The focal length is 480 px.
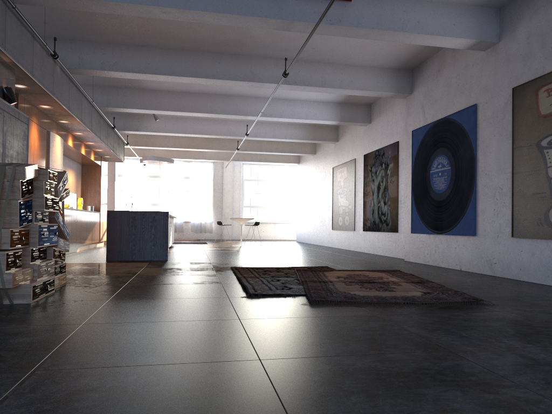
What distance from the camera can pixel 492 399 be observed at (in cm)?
198

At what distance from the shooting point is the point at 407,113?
397 inches

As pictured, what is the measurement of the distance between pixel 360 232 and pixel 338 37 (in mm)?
6373

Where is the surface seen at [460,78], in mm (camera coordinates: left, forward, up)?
(-2788, 8106, 2360)

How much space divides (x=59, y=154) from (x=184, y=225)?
13401 mm

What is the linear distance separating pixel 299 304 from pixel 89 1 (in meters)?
4.63

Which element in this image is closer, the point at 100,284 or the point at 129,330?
the point at 129,330

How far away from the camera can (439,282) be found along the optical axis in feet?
20.2

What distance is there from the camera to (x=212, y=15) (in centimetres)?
630

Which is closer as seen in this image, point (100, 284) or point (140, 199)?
point (100, 284)

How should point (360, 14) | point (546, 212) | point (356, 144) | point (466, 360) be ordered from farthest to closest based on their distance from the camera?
point (356, 144) → point (360, 14) → point (546, 212) → point (466, 360)

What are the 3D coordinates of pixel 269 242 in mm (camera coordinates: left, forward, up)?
(1080, 19459, -1036)

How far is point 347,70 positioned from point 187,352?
26.4 ft

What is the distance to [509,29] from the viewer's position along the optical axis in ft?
22.6

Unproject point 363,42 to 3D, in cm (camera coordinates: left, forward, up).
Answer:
(-119, 843, 309)

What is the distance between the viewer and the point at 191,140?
57.2 ft

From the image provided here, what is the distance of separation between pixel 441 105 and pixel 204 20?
4.55 metres

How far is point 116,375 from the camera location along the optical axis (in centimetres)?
223

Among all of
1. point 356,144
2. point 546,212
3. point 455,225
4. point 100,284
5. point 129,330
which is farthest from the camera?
point 356,144

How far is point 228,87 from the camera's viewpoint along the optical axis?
11.3m

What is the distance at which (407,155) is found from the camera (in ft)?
33.0

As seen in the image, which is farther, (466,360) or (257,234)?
(257,234)

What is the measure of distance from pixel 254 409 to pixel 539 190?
18.3 ft
